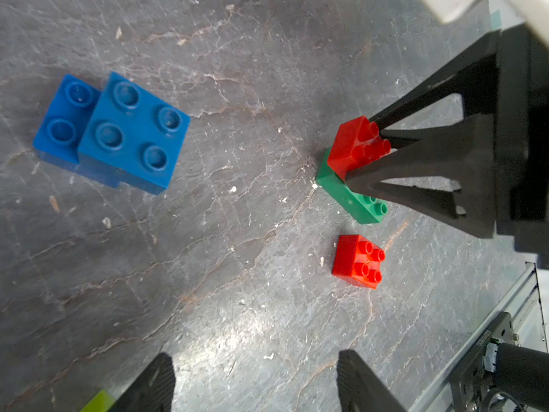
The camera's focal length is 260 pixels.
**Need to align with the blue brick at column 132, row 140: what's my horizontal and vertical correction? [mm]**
Translate 45mm to the left and 71mm up.

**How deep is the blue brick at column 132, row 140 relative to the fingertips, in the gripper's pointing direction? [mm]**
That'd be 37mm.

